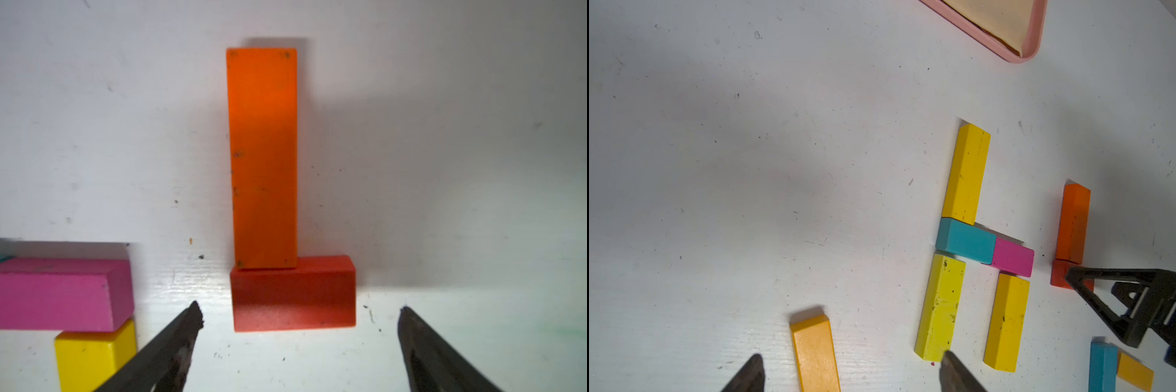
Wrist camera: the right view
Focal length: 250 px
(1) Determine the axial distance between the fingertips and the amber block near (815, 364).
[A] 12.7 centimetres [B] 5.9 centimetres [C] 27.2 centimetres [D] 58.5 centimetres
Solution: B
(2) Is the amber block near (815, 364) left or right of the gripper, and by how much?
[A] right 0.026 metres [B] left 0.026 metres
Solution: B
